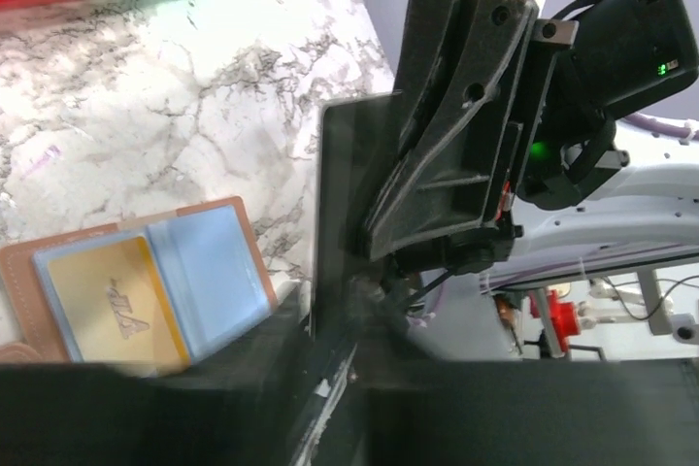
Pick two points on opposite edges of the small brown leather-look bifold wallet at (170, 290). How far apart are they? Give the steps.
True size: about 15.8 cm
Edge pixels: (19, 323), (266, 270)
Size in pixels = sqrt((266 - 19)^2 + (323 - 270)^2) = 253 px
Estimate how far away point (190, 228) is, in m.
0.273
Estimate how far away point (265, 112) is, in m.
0.377
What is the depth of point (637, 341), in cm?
250.0
